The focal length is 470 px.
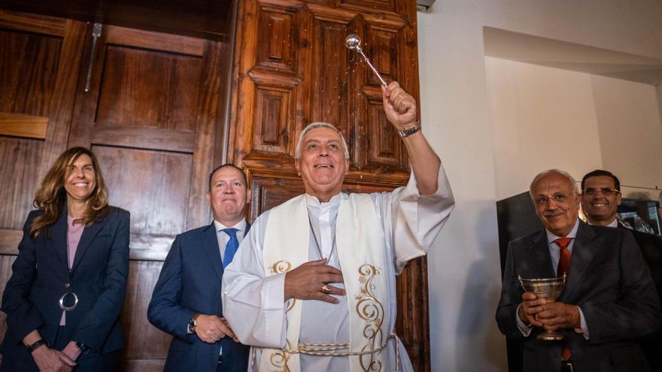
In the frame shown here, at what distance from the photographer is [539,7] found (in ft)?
14.4

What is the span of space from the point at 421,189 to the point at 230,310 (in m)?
0.87

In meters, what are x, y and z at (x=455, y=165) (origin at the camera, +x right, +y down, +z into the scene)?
(0.98, -0.16, 3.75)

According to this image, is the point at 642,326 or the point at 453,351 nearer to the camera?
the point at 642,326

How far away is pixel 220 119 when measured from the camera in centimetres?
351

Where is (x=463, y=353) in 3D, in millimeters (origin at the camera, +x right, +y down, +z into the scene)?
(943, 1198, 3393)

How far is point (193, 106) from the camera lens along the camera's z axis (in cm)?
366

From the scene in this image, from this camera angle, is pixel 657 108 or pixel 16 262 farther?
pixel 657 108

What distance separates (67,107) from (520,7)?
3858 mm

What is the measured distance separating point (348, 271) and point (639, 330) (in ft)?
4.82

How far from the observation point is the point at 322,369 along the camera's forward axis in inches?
69.7

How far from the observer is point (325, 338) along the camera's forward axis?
1.80 meters

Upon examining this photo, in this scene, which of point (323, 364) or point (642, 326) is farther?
point (642, 326)

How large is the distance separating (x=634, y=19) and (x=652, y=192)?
1.77 metres

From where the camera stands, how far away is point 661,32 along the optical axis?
188 inches

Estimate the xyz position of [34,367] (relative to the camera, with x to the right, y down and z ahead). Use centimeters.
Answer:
(-138, 84, 221)

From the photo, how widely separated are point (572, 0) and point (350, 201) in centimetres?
376

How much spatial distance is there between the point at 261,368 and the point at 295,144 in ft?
5.12

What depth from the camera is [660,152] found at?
5312 mm

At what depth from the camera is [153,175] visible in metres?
3.47

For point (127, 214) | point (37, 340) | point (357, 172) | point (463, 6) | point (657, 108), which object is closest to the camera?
point (37, 340)

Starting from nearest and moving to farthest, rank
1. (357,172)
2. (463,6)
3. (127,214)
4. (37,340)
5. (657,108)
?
(37,340), (127,214), (357,172), (463,6), (657,108)

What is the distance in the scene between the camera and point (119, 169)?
11.2ft
